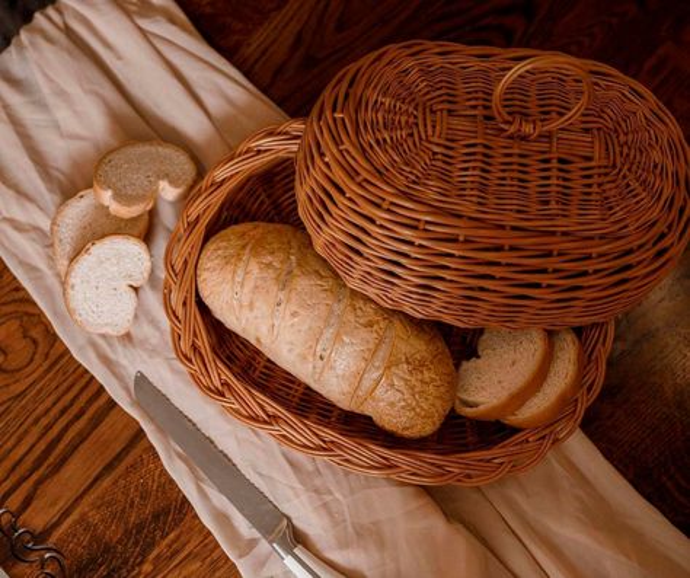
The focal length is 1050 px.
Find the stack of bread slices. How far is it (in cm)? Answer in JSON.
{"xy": [115, 232], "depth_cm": 103.5}
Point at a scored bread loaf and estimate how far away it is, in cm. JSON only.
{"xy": [325, 328], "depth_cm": 89.2}
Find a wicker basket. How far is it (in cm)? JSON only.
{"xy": [300, 405], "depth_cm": 95.7}
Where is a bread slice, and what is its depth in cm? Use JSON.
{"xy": [106, 283], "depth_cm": 100.1}
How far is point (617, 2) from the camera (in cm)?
108.9
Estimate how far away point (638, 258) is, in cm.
81.0
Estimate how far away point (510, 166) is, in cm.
81.5
